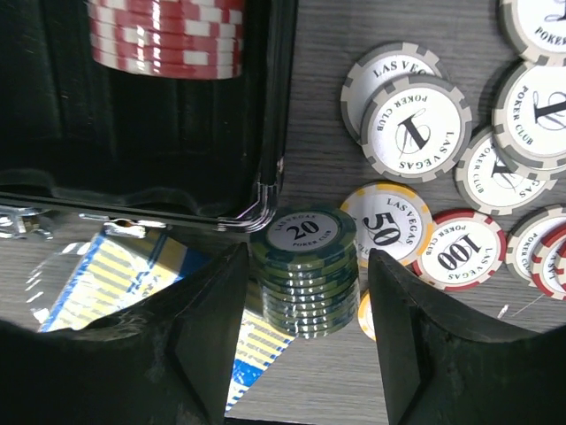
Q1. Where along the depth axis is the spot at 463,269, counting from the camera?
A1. 0.162 meters

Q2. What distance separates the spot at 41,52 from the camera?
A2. 0.129 meters

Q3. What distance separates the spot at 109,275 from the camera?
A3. 0.150 meters

